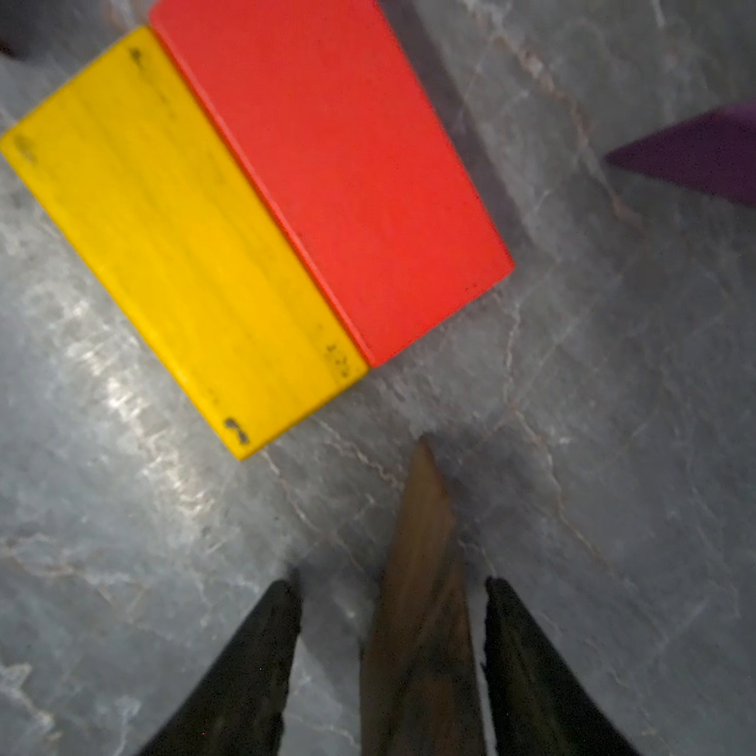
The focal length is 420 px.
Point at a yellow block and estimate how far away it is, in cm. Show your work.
Pixel: (119, 153)
Edges: (115, 300), (257, 196)
Span in the image = sqrt((257 - 115)**2 + (300 - 196)**2) = 176 px
Real span ~ 2.8 cm
Depth = focal length * real span / span in the image = 420 * 2.8 / 176 = 6.7 cm
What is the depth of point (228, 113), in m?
0.064
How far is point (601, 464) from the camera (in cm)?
9.7
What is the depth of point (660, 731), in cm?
11.6
